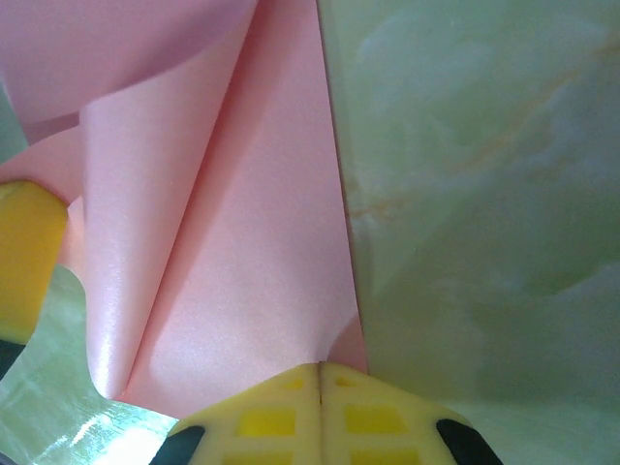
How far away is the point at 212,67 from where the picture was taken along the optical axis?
7.2 cm

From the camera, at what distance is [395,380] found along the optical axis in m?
0.084

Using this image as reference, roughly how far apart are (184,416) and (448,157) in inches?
4.89

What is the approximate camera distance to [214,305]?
101 mm

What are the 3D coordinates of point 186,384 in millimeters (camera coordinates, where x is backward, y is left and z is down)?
(-122, 41, 49)

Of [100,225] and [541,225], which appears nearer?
[541,225]

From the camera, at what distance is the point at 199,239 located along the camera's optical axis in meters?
0.094

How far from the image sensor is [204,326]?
10.6cm

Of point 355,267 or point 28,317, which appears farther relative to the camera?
point 28,317

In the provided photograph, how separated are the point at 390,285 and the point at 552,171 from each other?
0.113ft

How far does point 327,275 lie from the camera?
82 mm

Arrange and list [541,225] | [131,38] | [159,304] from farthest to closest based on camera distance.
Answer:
1. [159,304]
2. [131,38]
3. [541,225]

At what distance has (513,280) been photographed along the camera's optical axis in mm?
64

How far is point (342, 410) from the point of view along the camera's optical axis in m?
0.069

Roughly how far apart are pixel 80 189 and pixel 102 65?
3.3 centimetres

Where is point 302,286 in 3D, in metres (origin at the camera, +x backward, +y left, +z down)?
(-0.086, 0.002, 0.012)

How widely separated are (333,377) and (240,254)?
35mm

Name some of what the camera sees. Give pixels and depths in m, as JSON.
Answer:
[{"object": "paper", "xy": [252, 242], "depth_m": 0.087}]
